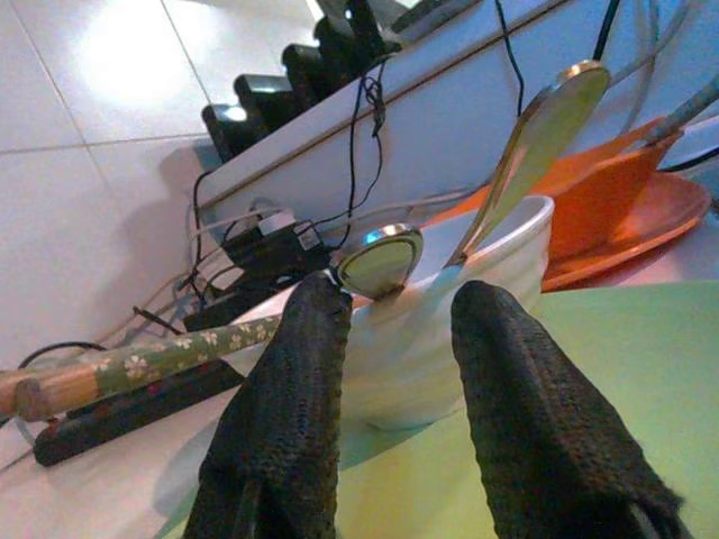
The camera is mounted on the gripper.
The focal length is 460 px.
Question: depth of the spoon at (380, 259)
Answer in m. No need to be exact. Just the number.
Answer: 0.12

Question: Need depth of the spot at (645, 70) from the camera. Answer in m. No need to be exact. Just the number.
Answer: 0.43

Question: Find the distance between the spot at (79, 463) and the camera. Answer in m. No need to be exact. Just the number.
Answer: 0.40

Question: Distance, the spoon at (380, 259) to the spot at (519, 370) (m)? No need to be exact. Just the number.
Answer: 0.05

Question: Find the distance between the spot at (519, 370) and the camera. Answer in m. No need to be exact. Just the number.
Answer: 0.07

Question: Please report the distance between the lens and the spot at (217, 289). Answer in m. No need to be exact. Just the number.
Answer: 0.59

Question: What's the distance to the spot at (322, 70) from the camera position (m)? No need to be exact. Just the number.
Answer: 0.66

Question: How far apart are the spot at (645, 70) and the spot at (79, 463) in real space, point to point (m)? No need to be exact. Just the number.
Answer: 0.64

